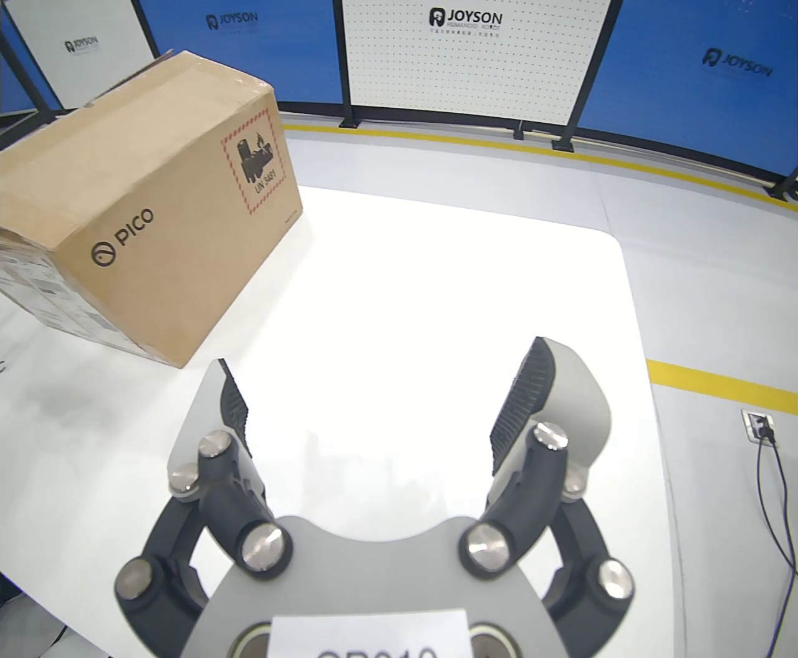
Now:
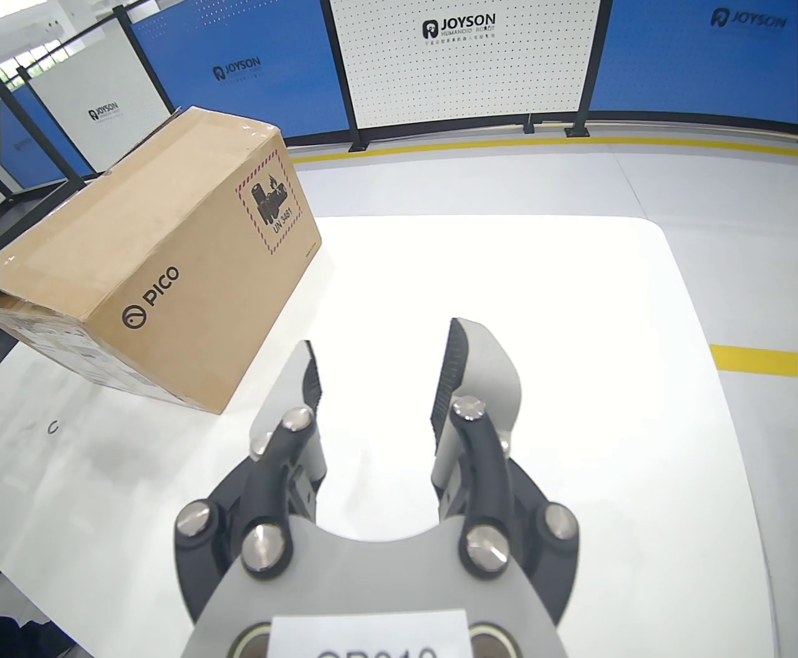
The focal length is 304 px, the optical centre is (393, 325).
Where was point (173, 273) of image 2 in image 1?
[148, 215]
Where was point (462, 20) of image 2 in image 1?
[470, 14]
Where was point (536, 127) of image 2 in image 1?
[525, 134]
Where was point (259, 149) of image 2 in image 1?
[250, 105]
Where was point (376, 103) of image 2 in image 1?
[373, 82]
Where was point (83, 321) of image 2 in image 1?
[52, 251]
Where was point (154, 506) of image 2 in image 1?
[103, 453]
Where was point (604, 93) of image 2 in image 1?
[593, 113]
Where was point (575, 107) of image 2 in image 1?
[564, 121]
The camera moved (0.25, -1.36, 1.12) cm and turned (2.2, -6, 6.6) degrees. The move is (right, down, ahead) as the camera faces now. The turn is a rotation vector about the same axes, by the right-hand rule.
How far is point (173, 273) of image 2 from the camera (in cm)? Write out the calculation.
Match in image 1: (148, 215)
Lens distortion: too large to triangulate
Estimated depth ≈ 24.3 cm
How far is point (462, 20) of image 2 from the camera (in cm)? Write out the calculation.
Match in image 1: (470, 14)
Lens distortion: too large to triangulate
Estimated depth ≈ 156.6 cm
